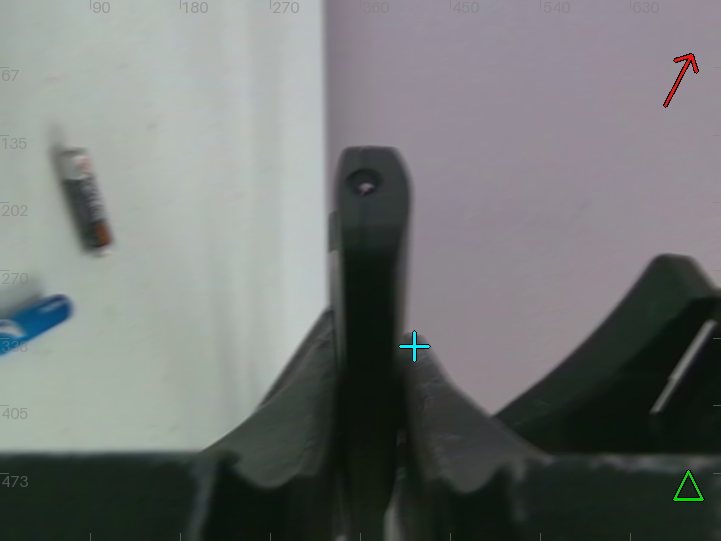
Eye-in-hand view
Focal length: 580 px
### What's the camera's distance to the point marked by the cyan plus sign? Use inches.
roughly 5.4 inches

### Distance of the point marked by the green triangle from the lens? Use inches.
roughly 1.3 inches

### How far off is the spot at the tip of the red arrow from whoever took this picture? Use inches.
roughly 24.2 inches

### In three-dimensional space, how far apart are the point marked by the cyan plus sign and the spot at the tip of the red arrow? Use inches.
roughly 25.3 inches

